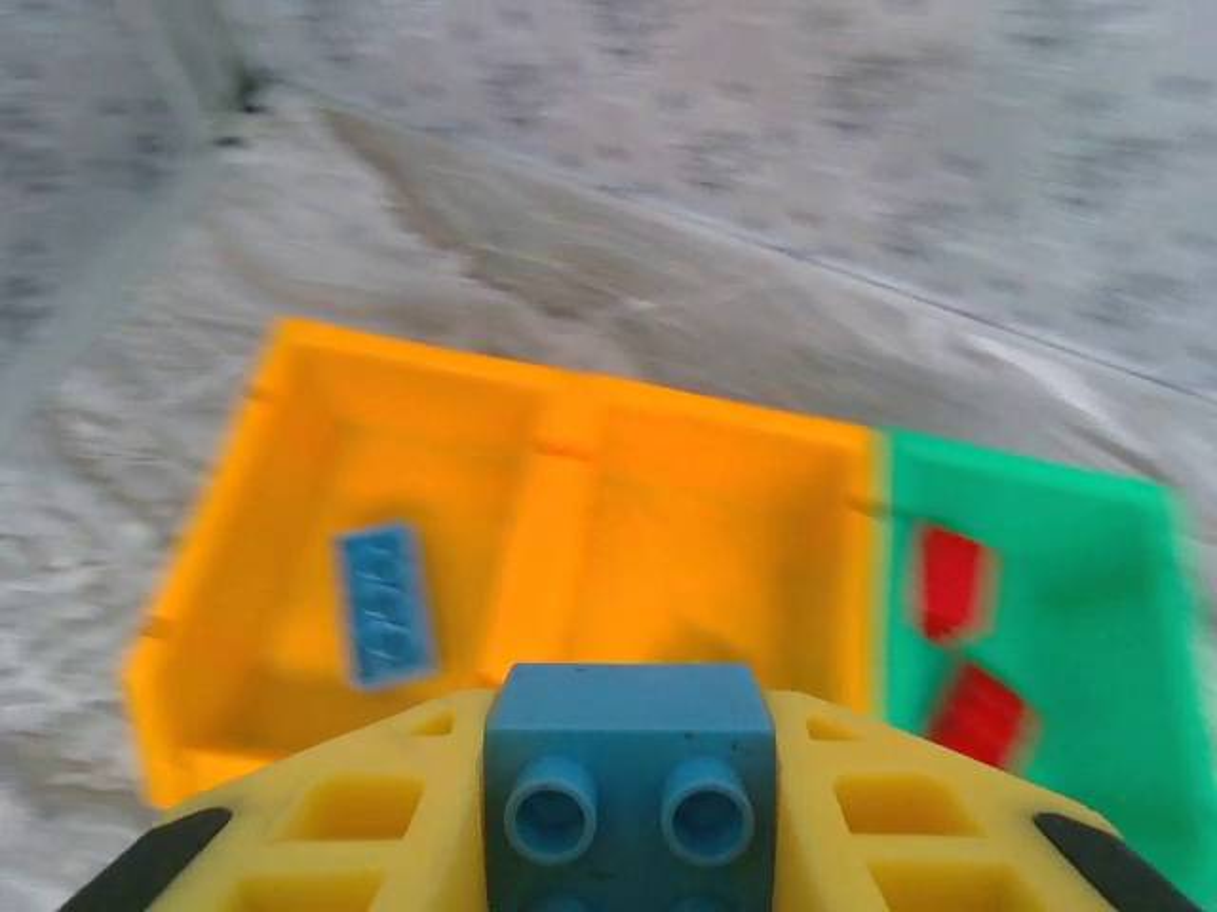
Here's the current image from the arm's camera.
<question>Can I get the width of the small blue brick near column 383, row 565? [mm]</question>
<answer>32 millimeters</answer>
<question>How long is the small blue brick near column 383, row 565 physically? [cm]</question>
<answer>6.4 centimeters</answer>
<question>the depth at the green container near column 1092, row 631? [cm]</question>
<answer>30.9 centimeters</answer>
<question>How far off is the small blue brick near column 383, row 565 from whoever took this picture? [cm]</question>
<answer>30.9 centimeters</answer>
